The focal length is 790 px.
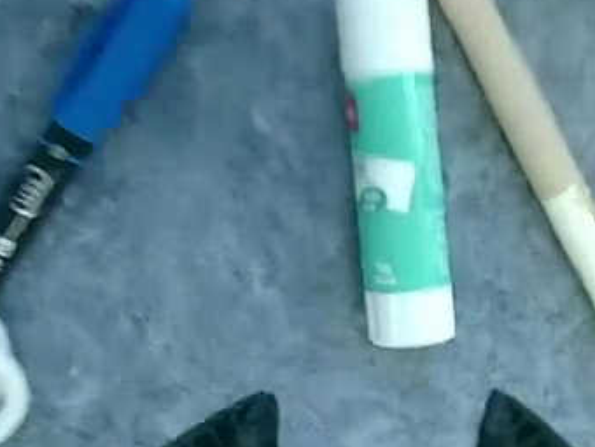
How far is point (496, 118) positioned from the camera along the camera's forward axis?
0.607 ft

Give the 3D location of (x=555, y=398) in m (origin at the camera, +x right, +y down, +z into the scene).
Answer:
(0.063, 0.043, 0.188)

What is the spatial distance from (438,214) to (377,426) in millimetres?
56

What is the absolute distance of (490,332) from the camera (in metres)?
0.187

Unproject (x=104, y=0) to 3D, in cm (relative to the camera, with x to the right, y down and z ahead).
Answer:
(-4.4, -5.0, 18.5)

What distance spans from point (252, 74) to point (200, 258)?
0.044 m

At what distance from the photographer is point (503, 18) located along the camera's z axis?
7.25 inches

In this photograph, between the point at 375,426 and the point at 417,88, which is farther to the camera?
the point at 375,426

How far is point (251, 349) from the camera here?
18.8 cm

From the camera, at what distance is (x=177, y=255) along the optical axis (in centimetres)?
18.7

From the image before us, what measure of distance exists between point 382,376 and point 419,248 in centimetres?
3.8

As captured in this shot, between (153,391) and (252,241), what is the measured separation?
0.043 meters

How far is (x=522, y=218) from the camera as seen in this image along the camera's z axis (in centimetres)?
18.6

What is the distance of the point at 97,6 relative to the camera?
186mm

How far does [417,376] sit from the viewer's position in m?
0.188

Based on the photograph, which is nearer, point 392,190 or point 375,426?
point 392,190

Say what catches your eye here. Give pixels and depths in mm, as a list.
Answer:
- glue stick [394,155]: 167 mm
